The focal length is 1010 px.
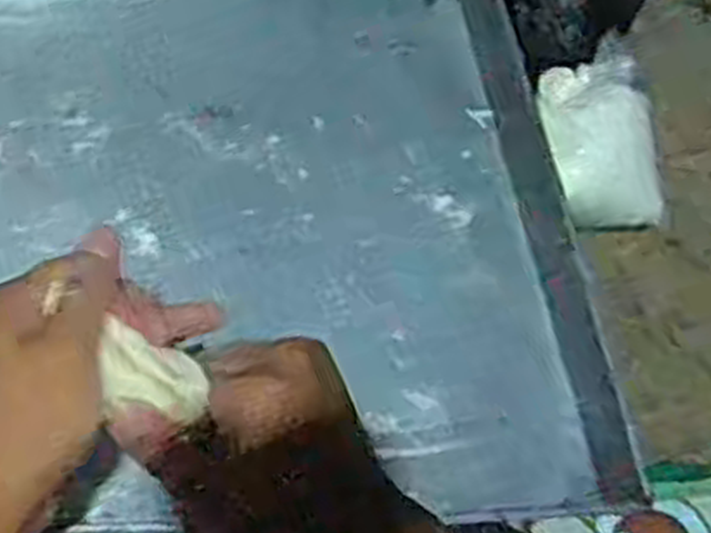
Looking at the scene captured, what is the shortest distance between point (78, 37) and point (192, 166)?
0.444 feet

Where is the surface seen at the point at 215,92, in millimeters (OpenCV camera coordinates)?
(-101, -126, 729)

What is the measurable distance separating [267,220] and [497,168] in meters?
0.160

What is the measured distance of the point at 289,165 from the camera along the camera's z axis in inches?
28.24

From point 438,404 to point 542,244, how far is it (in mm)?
128

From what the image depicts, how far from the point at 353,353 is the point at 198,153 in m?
0.171

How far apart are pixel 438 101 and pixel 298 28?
115 mm

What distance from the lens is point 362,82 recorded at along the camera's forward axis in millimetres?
753

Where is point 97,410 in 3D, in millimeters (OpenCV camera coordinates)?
(-104, 59, 409)

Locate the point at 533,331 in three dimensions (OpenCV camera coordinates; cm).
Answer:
(10.4, 3.7, 69.7)

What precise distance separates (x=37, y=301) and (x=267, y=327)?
25.3 cm

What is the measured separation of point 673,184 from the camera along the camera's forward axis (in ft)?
2.575

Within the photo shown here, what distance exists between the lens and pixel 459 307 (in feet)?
2.282

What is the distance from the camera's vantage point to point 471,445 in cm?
66.5

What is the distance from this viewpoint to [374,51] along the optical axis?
765 millimetres

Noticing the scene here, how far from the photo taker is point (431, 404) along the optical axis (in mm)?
672

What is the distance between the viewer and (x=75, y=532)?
0.573m

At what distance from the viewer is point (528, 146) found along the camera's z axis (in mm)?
734
